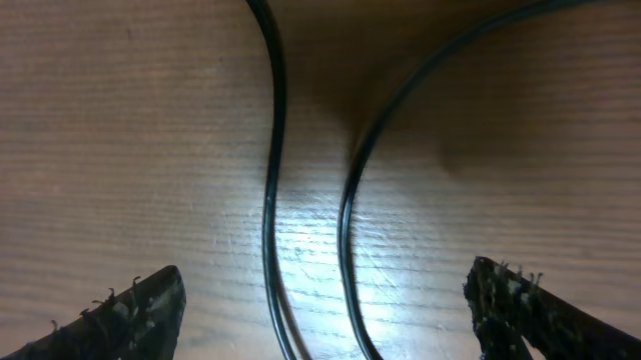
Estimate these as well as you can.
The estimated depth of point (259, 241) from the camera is 0.15 m.
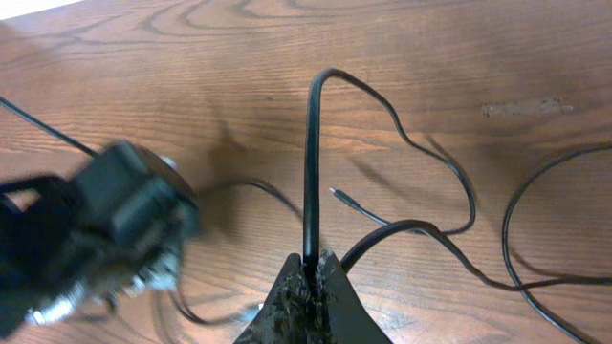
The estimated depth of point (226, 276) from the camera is 0.38 m.
